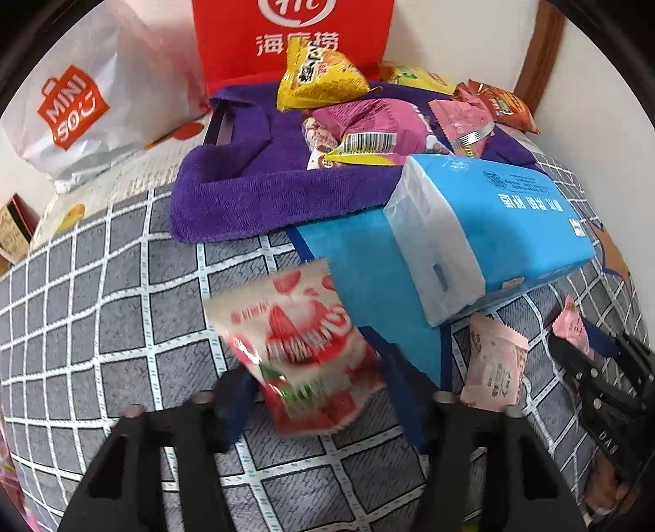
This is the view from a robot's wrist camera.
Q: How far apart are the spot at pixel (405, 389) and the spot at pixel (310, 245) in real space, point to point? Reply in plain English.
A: The actual distance between the spot at pixel (405, 389) and the spot at pixel (310, 245) is close to 0.101 meters.
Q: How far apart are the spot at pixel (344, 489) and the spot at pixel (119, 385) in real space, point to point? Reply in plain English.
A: The actual distance between the spot at pixel (344, 489) and the spot at pixel (119, 385) is close to 0.135 meters.
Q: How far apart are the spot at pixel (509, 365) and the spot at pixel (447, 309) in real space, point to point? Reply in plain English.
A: The actual distance between the spot at pixel (509, 365) and the spot at pixel (447, 309) is close to 0.052 meters.
